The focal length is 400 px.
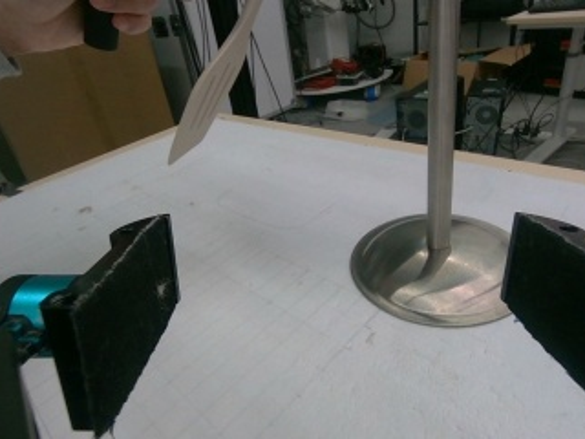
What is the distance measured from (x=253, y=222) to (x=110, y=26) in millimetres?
232

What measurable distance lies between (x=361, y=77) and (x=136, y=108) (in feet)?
5.588

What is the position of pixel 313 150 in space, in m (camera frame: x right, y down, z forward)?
(0.032, -0.103, 0.595)

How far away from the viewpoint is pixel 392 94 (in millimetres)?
3007

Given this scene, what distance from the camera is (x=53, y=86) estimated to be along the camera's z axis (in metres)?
1.734

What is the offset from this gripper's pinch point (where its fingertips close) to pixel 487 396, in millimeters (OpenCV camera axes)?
(104, 97, 118)

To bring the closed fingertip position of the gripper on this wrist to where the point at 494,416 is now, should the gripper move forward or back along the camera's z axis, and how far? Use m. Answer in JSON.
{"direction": "forward", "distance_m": 0.107}

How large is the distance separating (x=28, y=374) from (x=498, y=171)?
49.6 cm

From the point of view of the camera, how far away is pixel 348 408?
0.237 meters

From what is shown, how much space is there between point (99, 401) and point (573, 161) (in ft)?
7.001

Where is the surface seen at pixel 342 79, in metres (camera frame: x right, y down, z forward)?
(0.374, -1.037, 2.935)

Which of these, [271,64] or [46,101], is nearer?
[46,101]

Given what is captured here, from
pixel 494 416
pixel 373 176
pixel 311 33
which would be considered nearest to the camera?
pixel 494 416

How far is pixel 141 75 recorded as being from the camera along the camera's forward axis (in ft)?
6.297

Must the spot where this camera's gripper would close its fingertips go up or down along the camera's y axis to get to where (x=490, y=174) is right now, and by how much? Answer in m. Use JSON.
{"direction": "up", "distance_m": 0.058}

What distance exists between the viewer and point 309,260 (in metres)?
0.366

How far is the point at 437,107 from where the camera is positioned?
0.859 feet

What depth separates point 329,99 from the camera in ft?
9.843

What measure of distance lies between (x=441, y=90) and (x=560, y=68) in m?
2.744

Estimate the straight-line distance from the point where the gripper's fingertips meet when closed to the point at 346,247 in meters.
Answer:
0.268

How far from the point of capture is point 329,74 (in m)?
3.018

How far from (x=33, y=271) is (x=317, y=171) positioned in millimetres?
350

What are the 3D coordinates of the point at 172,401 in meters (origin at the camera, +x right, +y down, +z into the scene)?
(-0.078, 0.119, 0.260)

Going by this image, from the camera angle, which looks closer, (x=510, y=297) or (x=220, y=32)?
(x=510, y=297)

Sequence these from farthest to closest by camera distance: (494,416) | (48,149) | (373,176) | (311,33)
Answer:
1. (311,33)
2. (48,149)
3. (373,176)
4. (494,416)

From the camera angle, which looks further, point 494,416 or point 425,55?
point 425,55

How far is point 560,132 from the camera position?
1.788 m
